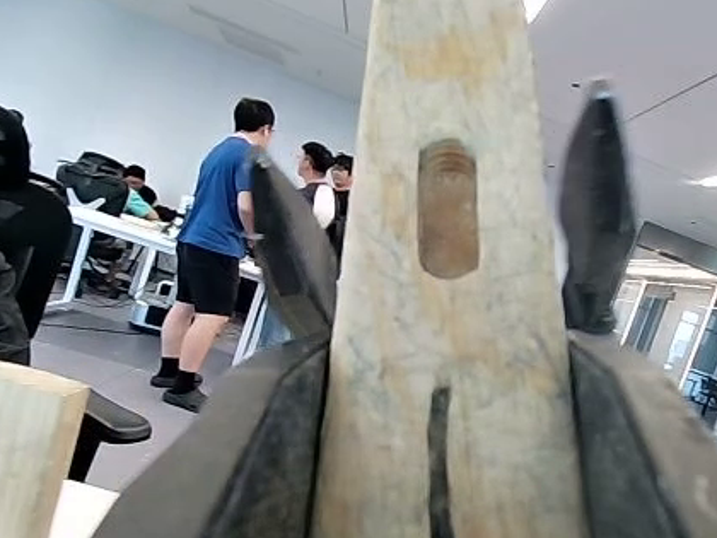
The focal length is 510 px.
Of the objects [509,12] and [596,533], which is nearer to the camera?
[596,533]

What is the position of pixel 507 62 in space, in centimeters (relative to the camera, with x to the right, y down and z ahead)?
(3.1, -4.2, 10.4)

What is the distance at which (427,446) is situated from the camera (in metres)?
0.076

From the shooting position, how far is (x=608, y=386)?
2.58 inches

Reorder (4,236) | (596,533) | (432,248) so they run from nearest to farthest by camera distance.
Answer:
1. (596,533)
2. (432,248)
3. (4,236)

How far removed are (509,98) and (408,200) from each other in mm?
30

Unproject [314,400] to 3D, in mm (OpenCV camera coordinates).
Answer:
(-7, 20, 81)

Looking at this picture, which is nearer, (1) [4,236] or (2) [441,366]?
(2) [441,366]

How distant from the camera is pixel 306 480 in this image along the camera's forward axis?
0.076m

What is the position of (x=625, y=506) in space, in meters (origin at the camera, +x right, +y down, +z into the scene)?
(0.033, 0.029, 0.058)

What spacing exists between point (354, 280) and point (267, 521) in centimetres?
4.0

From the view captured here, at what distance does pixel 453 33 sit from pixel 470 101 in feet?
0.060

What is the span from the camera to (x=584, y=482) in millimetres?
70

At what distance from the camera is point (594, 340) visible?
7.8 centimetres

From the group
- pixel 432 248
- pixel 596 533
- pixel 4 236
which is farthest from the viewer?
pixel 4 236

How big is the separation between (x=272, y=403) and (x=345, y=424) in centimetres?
1.5

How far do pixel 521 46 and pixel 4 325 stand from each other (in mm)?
986

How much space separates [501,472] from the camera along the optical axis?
7.3cm

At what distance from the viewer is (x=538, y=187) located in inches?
3.60

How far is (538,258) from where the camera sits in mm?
85

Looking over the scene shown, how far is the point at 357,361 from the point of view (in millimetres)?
84

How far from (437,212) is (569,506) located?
0.172 ft

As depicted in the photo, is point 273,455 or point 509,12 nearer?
point 273,455
